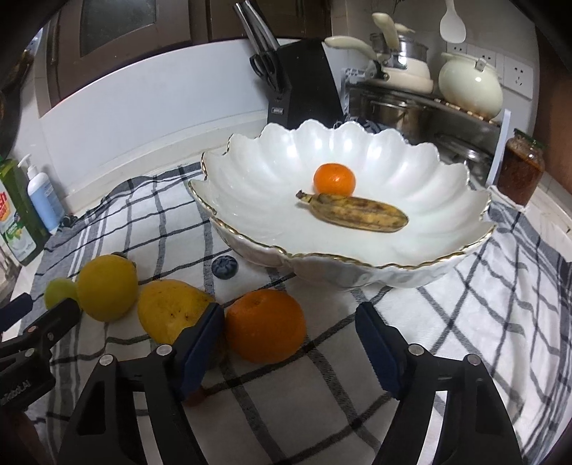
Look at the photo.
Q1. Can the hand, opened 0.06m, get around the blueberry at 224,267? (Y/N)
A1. Y.

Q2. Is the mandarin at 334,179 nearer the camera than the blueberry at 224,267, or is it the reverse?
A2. The blueberry.

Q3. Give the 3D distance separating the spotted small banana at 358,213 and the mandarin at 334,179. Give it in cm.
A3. 5.3cm.

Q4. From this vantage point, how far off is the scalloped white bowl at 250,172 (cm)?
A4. 25.3cm.

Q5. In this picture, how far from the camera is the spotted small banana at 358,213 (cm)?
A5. 18.6cm.

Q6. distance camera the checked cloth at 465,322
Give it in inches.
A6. 5.1in.

